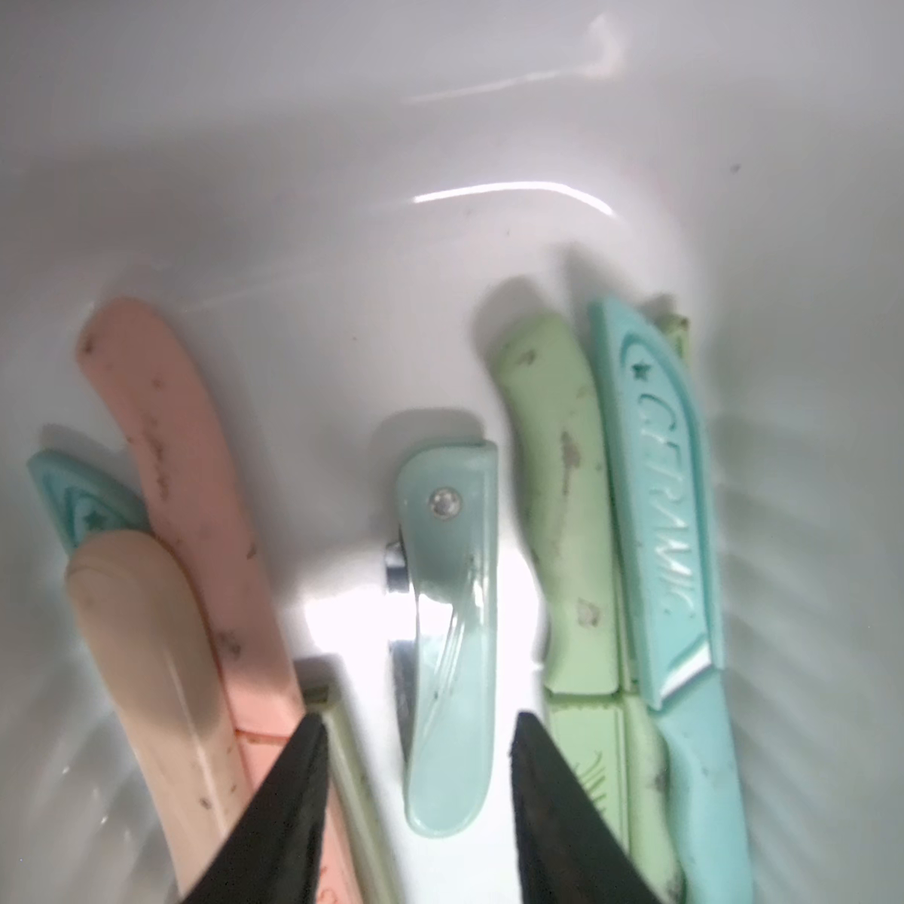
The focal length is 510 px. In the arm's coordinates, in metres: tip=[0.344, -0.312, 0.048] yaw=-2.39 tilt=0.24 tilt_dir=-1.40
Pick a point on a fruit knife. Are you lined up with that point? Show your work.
Fruit knife: pixel (447, 595)
Where the gripper would land: (401, 648)
Gap right in the image ≈ 0.010 m
Gap up in the image ≈ 0.014 m
Image right, in the arm's axes = (cos(yaw), sin(yaw)) = (cos(-2.39), sin(-2.39)) = (-0.731, -0.683)
Image up, in the arm's axes = (-sin(yaw), cos(yaw)) = (0.683, -0.731)
Move = gap right × image right + gap up × image up = 0.010 × (-0.731, -0.683) + 0.014 × (0.683, -0.731) = (0.002, -0.017) m
New position = tip + move = (0.344, -0.312) + (0.002, -0.017) = (0.346, -0.329) m
Length of the move = √(0.002² + (-0.017)²) = 0.017 m
Lined up (within 0.02 m)? 0.017 < 0.02, so yes
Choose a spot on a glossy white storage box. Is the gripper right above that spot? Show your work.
Glossy white storage box: pixel (4, 195)
Where the gripper would land: (401, 648)
Gap right in the image ≈ -0.069 m
Gap up in the image ≈ 0.092 m
Image right, in the arm's axes = (cos(yaw), sin(yaw)) = (cos(-2.39), sin(-2.39)) = (-0.731, -0.683)
Image up, in the arm's axes = (-sin(yaw), cos(yaw)) = (0.683, -0.731)
Move = gap right × image right + gap up × image up = -0.069 × (-0.731, -0.683) + 0.092 × (0.683, -0.731) = (0.113, -0.020) m
New position = tip + move = (0.344, -0.312) + (0.113, -0.020) = (0.457, -0.332) m
Length of the move = √(0.113² + (-0.020)²) = 0.115 m
Lined up (within 0.02 m)? 0.115 ≥ 0.02, so no
